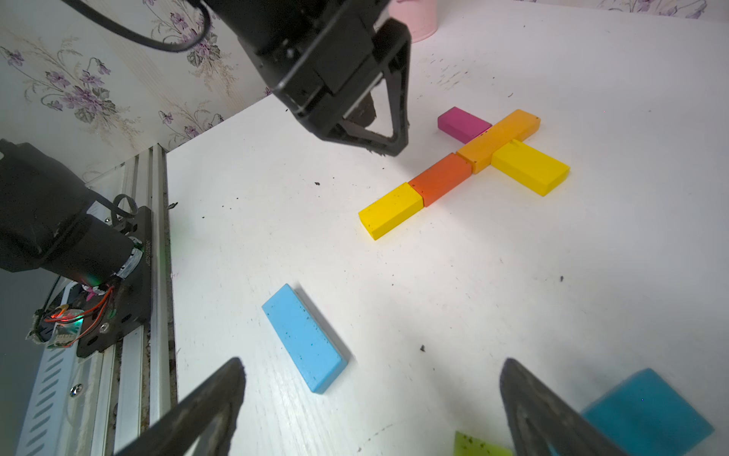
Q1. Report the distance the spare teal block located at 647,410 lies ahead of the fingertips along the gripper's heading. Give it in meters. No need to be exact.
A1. ~0.02 m

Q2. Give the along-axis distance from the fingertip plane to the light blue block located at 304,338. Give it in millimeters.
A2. ~80 mm

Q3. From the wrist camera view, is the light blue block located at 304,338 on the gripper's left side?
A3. Yes

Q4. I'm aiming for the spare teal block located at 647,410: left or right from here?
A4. Right

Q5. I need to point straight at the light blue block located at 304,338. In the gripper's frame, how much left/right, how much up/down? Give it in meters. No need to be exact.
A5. 0.05 m to the left / 0.07 m down

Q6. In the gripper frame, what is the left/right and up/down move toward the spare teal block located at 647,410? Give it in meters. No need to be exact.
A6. 0.15 m to the right / 0.05 m down

